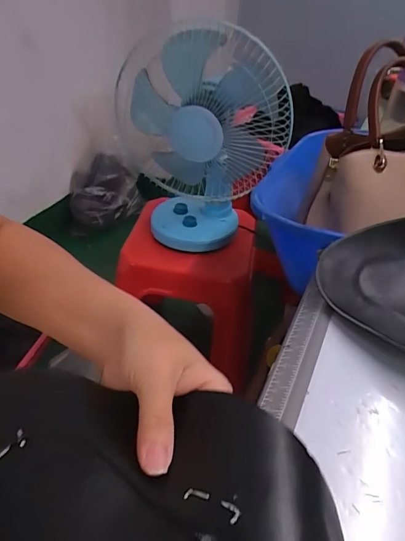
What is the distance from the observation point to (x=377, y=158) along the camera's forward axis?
54.7 centimetres

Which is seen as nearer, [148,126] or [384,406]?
[384,406]

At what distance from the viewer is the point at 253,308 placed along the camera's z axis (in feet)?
3.638

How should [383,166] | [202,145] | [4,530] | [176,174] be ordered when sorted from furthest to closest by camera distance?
[176,174]
[202,145]
[383,166]
[4,530]

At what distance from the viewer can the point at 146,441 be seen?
204 millimetres

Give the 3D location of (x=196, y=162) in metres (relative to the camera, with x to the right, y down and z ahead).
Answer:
(-0.012, -0.205, 0.757)

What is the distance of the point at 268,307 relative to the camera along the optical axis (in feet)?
3.588

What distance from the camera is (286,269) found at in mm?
617

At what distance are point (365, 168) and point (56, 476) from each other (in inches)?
21.07

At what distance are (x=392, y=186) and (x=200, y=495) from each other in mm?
543

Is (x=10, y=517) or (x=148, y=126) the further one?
(x=148, y=126)

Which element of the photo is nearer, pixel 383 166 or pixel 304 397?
pixel 304 397

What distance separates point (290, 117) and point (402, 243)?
36.9 centimetres

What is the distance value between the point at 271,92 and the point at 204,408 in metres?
0.576

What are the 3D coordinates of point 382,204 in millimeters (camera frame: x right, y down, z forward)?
(281, -102, 618)

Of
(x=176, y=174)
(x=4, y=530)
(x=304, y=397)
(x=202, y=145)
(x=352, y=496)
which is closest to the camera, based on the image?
(x=4, y=530)

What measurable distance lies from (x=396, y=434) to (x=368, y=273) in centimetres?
17.1

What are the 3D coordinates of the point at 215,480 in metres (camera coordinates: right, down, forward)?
(0.006, 0.095, 0.179)

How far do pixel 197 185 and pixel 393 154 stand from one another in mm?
380

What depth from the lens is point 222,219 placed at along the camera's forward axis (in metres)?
0.962

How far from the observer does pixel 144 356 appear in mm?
228

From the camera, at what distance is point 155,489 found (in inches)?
7.42

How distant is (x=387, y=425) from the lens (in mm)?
322
